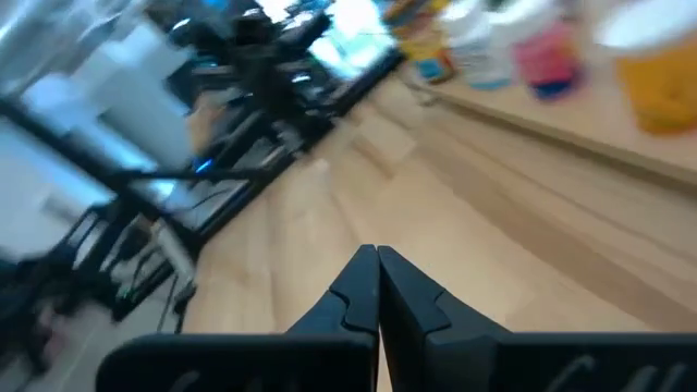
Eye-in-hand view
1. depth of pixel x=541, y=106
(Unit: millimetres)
~280mm
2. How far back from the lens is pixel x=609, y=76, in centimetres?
~25.3cm
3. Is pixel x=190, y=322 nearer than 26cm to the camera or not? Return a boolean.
false
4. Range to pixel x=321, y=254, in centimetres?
~43.3cm
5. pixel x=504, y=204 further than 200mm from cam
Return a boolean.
true
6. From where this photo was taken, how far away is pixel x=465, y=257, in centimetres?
~29.0cm
